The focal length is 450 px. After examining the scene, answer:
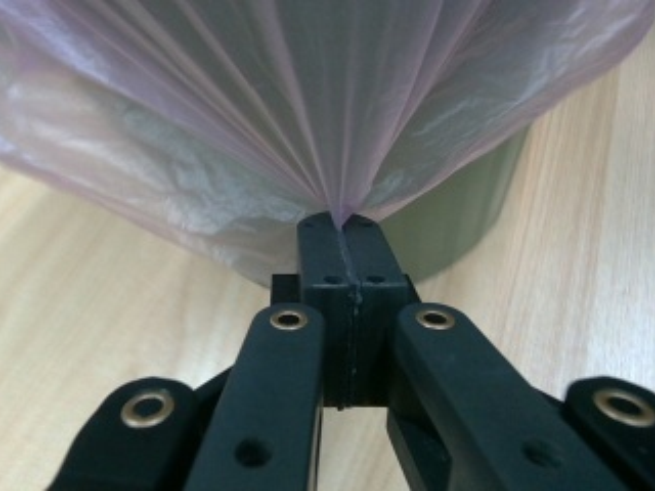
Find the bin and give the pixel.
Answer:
(457, 205)

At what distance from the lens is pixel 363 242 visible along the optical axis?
0.338 feet

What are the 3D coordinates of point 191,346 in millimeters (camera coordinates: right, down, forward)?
(-61, 46, 196)

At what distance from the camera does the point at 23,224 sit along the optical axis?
270mm

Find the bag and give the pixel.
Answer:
[330, 154]

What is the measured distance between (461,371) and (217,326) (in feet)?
0.50

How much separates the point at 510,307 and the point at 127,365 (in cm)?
16.6

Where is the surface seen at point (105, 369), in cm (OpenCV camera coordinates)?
(-10.2, 5.7, 19.7)

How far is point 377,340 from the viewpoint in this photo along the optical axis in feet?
0.28

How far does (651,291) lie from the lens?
17.6cm

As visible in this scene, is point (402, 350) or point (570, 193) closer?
point (402, 350)

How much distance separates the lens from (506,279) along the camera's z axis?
18.8 cm

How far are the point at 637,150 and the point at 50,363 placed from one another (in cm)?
29.6

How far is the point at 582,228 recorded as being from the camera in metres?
0.20

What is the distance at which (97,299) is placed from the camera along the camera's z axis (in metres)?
0.22

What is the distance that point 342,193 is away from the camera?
11.7 cm

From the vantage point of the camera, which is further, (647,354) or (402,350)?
(647,354)

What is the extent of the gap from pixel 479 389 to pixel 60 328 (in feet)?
0.72

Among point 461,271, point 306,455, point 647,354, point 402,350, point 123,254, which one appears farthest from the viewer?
point 123,254
